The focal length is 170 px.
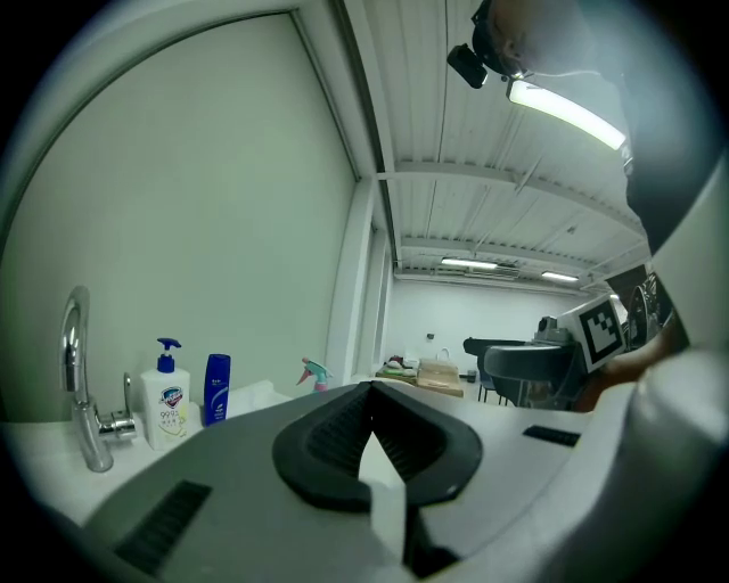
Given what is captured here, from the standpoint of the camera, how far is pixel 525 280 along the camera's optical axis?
348.4cm

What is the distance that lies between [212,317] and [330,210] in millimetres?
1041

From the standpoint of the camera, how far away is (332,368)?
1.242m

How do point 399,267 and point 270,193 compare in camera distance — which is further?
point 399,267

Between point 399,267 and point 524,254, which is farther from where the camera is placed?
point 399,267

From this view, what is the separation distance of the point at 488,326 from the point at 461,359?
1036 mm

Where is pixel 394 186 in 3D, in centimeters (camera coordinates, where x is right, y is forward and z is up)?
(32.0, 184.7, 126.9)

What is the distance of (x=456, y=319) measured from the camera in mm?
3906

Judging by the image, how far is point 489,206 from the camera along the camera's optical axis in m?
2.041

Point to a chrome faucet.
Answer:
(81, 388)

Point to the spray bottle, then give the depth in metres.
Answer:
(313, 370), 0.374 metres

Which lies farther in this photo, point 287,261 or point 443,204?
point 443,204

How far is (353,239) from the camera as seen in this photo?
4.848 feet

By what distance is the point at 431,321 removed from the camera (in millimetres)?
4055

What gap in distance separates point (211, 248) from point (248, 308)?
251 millimetres

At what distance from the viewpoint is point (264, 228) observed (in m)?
0.607

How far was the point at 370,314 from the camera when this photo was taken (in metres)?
2.330

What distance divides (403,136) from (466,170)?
766mm

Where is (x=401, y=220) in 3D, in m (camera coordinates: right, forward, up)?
(0.583, 2.813, 1.250)
